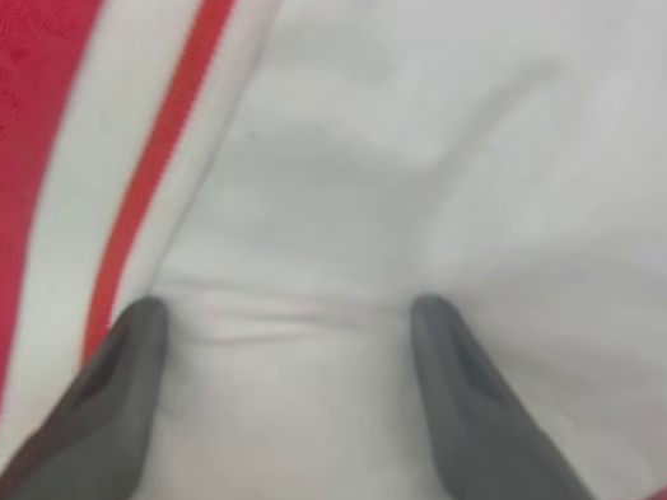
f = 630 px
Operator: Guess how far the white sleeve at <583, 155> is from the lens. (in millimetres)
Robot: About 101 mm.
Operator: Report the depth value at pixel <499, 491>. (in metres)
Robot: Estimated at 0.072 m.
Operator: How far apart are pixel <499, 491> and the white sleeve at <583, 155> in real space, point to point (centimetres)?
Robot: Close to 5.6 cm.
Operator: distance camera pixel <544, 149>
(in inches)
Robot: 4.0 in.
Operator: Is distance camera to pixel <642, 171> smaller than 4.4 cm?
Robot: No
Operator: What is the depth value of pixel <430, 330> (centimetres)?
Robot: The camera is 9.5 cm from pixel <430, 330>.
